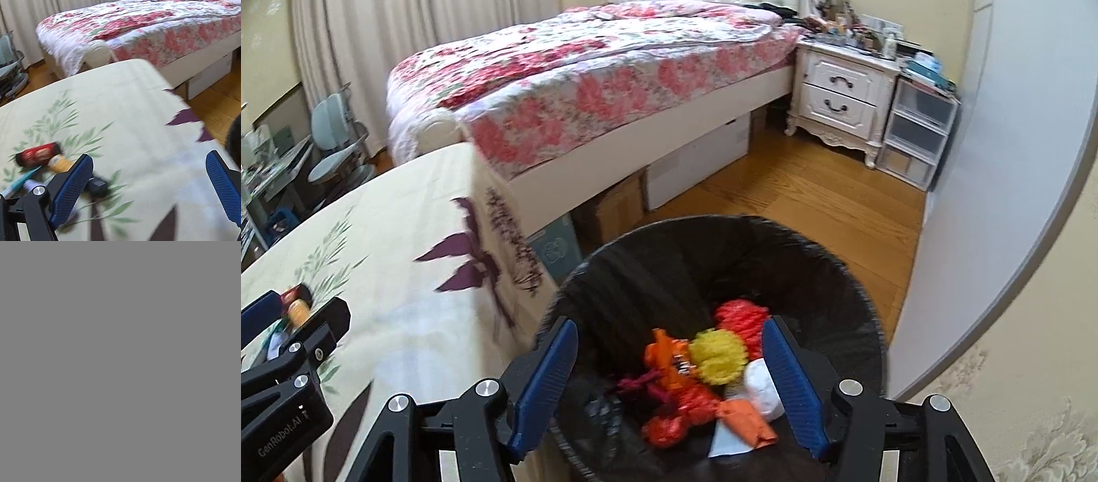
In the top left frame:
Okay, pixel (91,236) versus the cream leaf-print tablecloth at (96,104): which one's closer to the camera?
Pixel (91,236) is closer.
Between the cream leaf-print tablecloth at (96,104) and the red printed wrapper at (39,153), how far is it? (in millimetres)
~122 millimetres
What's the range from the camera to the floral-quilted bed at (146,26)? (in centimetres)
That's 66.2 centimetres.
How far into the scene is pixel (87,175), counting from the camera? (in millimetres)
The camera is 113 millimetres from pixel (87,175).
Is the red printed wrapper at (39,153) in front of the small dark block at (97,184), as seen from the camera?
No.
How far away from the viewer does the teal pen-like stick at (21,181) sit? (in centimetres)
17.1 centimetres.
